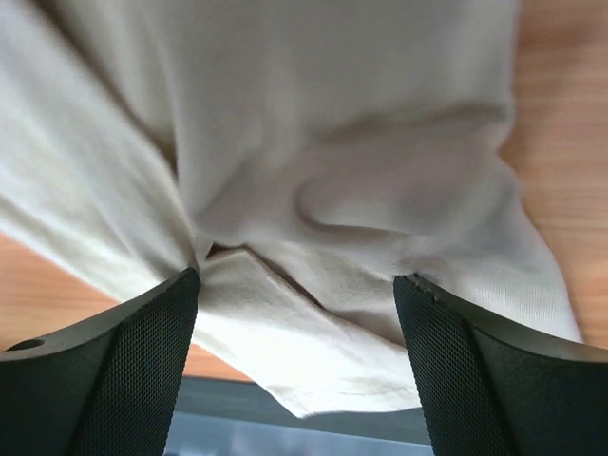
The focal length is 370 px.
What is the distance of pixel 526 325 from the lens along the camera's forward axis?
0.486 ft

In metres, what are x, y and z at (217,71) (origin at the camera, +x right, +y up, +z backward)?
(-0.021, 0.039, -0.092)

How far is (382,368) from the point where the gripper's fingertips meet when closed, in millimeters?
80

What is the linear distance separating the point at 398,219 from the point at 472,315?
0.108 ft

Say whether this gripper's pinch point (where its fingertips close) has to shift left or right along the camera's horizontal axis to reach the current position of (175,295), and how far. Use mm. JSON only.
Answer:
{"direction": "left", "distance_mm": 40}

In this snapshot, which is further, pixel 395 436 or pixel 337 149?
pixel 395 436

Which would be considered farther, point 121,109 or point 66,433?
point 121,109

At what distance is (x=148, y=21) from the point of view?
0.282ft

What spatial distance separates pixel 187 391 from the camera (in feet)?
1.133

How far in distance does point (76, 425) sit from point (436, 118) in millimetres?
104

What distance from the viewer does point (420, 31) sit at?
79 millimetres

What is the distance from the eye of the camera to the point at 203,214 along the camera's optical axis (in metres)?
0.123

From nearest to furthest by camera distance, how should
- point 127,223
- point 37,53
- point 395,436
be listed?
point 37,53 < point 127,223 < point 395,436

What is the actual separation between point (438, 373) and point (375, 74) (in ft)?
0.274

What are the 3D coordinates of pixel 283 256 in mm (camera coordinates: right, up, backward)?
(-6, -11, -138)

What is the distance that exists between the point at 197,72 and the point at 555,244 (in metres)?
0.124

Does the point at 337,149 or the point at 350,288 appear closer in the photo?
the point at 337,149

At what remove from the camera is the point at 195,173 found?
0.371 ft

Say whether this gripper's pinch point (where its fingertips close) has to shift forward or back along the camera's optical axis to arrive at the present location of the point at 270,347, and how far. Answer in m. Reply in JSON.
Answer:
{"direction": "forward", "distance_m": 0.037}

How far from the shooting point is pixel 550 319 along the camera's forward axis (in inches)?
5.71

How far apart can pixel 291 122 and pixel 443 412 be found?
9.1 cm

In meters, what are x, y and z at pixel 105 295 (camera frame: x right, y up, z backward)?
(-0.111, -0.040, -0.210)

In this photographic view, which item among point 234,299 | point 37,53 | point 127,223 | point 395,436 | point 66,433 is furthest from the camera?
point 395,436

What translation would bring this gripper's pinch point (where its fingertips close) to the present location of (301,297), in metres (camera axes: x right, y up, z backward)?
(0.002, -0.009, -0.001)

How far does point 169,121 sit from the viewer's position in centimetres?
10.6

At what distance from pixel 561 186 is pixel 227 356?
0.172 metres

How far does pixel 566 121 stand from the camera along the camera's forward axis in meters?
0.088
